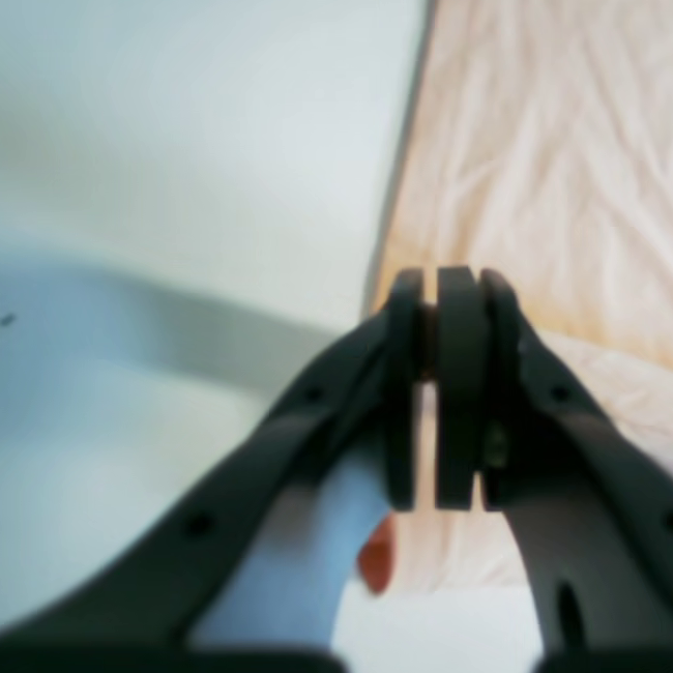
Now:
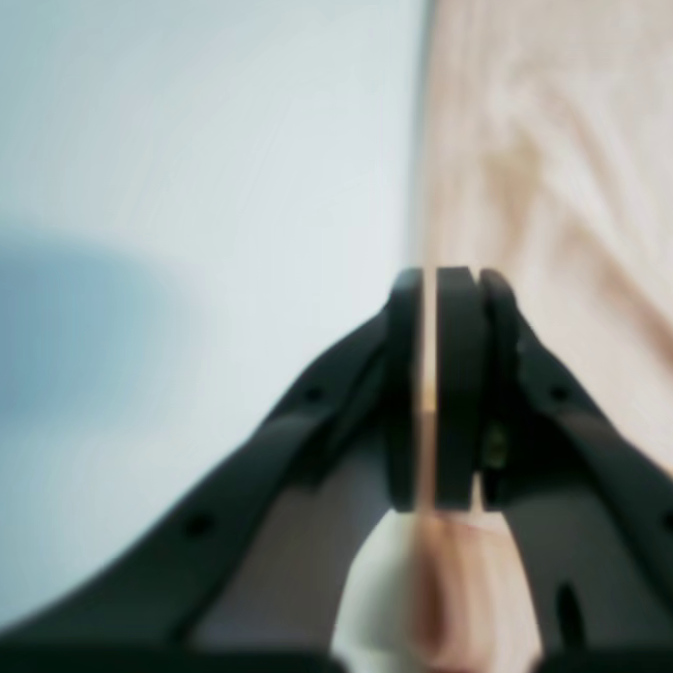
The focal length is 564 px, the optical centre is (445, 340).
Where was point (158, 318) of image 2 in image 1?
[173, 169]
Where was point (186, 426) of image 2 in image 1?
[200, 265]
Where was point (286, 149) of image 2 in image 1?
[286, 30]
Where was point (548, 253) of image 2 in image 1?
[530, 144]
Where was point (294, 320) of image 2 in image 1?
[296, 182]
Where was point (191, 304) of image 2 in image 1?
[202, 159]
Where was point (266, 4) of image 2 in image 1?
out of view
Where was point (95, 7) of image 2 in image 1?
out of view
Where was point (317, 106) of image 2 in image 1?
out of view
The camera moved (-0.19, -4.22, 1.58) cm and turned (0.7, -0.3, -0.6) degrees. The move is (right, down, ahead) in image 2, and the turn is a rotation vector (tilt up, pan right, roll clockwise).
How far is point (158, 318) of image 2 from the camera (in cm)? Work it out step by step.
In image 1: (173, 169)
Lens distortion: small
With the camera's turn undone = (173, 169) rotated by (-0.7, 0.3, 0.6) degrees = (179, 174)
Disparity in y = 174 - 318 = -144 px
Pixels from centre = 174 - 340 = -166 px
Depth = (focal length × move down - pixels from centre × move ahead) / disparity = (564 × (-4.22) - (-166) × 1.58) / (-144) = (-2380.08 - (-262.28)) / (-144) = -2117.8 / (-144) = 14.7 cm
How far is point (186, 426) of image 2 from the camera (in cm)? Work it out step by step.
In image 1: (200, 265)
Lens distortion: small
With the camera's turn undone = (200, 265) rotated by (-0.7, 0.3, 0.6) degrees = (205, 270)
Disparity in y = 270 - 426 = -156 px
Pixels from centre = 270 - 340 = -70 px
Depth = (focal length × move down - pixels from centre × move ahead) / disparity = (564 × (-4.22) - (-70) × 1.58) / (-156) = (-2380.08 - (-110.6)) / (-156) = -2269.48 / (-156) = 14.5 cm
